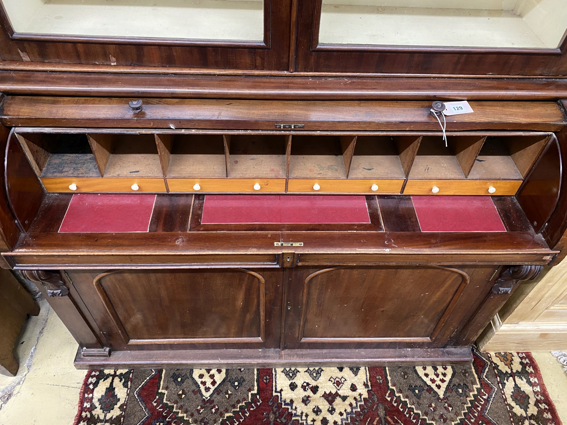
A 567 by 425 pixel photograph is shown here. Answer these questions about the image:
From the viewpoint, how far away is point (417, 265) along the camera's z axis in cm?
130

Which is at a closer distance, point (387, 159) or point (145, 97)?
point (145, 97)

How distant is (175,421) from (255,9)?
1484 millimetres

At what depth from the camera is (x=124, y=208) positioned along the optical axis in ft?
4.09

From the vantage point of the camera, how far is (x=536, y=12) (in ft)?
3.56

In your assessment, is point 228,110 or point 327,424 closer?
point 228,110

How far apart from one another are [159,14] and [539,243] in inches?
48.2

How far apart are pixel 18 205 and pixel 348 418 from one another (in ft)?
4.54

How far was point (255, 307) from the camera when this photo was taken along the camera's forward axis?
145 cm

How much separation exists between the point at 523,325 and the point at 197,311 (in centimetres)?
135

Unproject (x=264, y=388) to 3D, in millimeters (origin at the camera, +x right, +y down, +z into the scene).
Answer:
(-78, 729, 1704)

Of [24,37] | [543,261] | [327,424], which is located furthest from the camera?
[327,424]

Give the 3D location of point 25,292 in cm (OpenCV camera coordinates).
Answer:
(-112, 35, 179)

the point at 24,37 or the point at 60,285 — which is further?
the point at 60,285

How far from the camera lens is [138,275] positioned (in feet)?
4.26

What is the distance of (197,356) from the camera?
5.48 feet

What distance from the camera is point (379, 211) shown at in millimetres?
1270

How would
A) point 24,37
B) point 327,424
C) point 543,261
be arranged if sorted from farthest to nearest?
point 327,424 → point 543,261 → point 24,37

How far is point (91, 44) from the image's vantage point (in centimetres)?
102

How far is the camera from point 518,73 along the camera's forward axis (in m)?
1.11

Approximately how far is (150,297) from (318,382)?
2.63ft

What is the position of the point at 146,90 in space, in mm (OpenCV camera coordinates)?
(-348, -311, 1050)

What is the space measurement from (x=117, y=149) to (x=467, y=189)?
1096 millimetres
